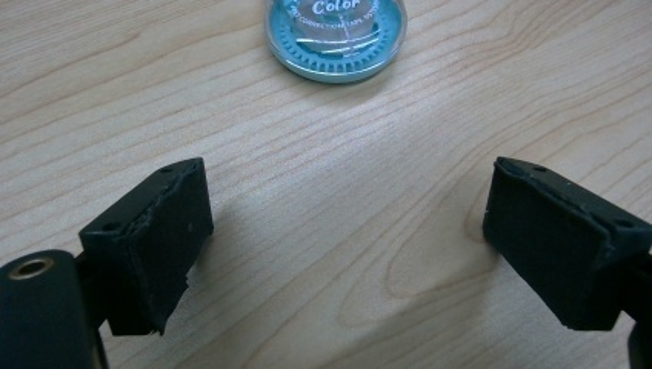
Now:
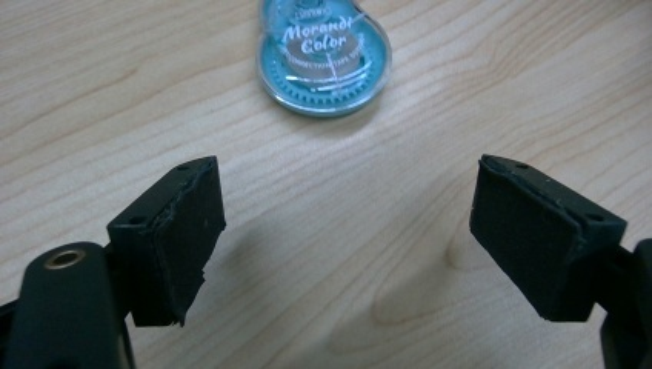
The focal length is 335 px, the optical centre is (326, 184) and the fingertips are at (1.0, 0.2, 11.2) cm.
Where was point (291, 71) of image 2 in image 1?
[301, 34]
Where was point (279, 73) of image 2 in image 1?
[288, 38]
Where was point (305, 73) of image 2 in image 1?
[316, 34]
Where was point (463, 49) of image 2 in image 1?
[481, 20]
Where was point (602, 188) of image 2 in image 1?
[630, 160]
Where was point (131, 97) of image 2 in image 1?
[132, 61]
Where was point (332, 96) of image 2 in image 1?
[344, 60]
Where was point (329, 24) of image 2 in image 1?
out of view
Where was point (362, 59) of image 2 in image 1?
[375, 24]
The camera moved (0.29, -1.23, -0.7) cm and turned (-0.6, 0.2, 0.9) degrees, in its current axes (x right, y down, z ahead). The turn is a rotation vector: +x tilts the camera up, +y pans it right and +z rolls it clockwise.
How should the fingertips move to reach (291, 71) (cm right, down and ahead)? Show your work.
Same point in image 1: (301, 34)
Lens distortion: small
Without the rotation = (301, 34) rotated by (0.6, -0.2, -0.9) degrees = (297, 30)
Shift in y = 30 - 71 = -41 px
Pixels from centre = 30 - 184 = -154 px
Depth = (focal length × move down - pixels from centre × move ahead) / shift = (335 × (-1.23) - (-154) × (-0.7)) / (-41) = (-412.05 - 107.8) / (-41) = -519.85 / (-41) = 12.7 cm
Right of the camera = (x - centre x) × depth / focal length = (291 - 326) × 12.7 / 335 = -1.3 cm
Down from the camera = (y - centre y) × depth / focal length = (71 - 184) × 12.7 / 335 = -4.3 cm
Offset = (right, down, depth) - fingertips = (-1.3, -4.3, 12.7) - (1.0, 0.2, 11.2) = (-2.3, -4.5, 1.5) cm
If I closed now, would that point be between the fingertips? no
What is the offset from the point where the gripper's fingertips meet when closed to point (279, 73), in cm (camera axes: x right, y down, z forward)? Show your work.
Same point in image 1: (288, 38)
Lens distortion: small
Without the rotation = (288, 38) rotated by (0.6, -0.2, -0.9) degrees = (284, 34)
Shift in y = 34 - 73 = -39 px
Pixels from centre = 34 - 184 = -150 px
Depth = (focal length × move down - pixels from centre × move ahead) / shift = (335 × (-1.23) - (-150) × (-0.7)) / (-39) = (-412.05 - 105) / (-39) = -517.05 / (-39) = 13.3 cm
Right of the camera = (x - centre x) × depth / focal length = (279 - 326) × 13.3 / 335 = -1.9 cm
Down from the camera = (y - centre y) × depth / focal length = (73 - 184) × 13.3 / 335 = -4.4 cm
Offset = (right, down, depth) - fingertips = (-1.9, -4.4, 13.3) - (1.0, 0.2, 11.2) = (-2.9, -4.6, 2.1) cm
If I closed now, would that point be between the fingertips? no
